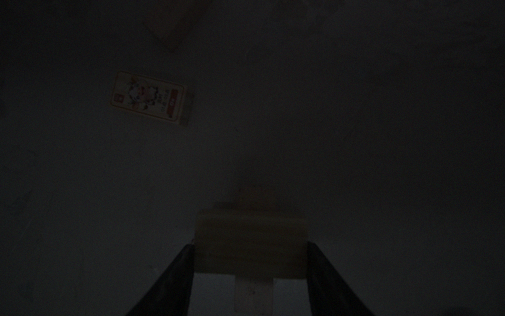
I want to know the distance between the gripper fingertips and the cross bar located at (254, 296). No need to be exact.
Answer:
4 cm
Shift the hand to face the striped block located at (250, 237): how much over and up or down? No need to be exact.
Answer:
0 cm to the right, 1 cm up
